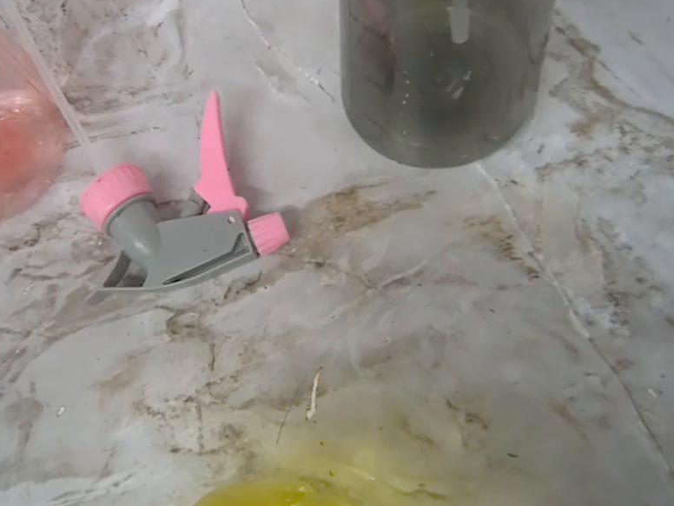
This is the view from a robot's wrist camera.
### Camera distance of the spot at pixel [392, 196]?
0.258 m

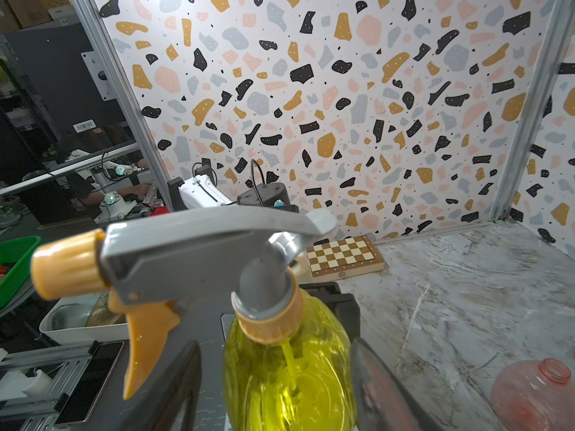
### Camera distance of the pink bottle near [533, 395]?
0.371 m

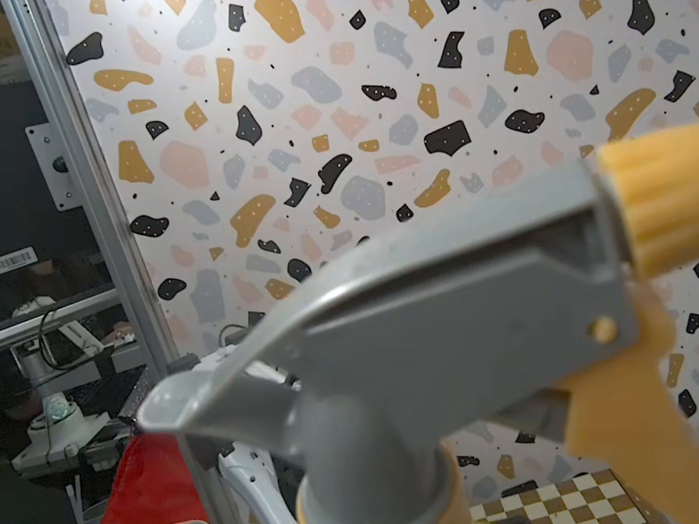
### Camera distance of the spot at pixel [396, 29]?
0.650 m

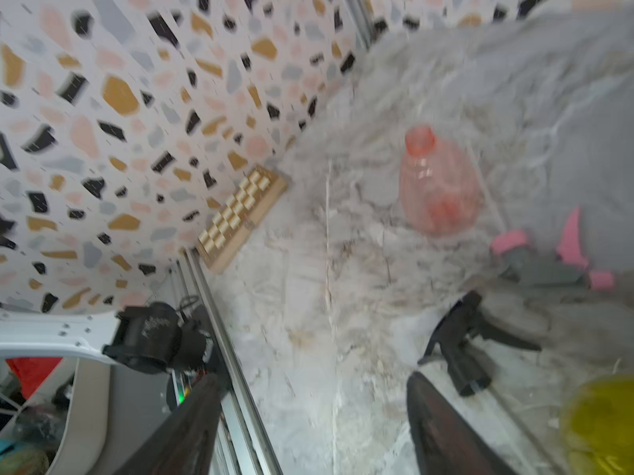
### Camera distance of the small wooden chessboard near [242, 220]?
0.573 m

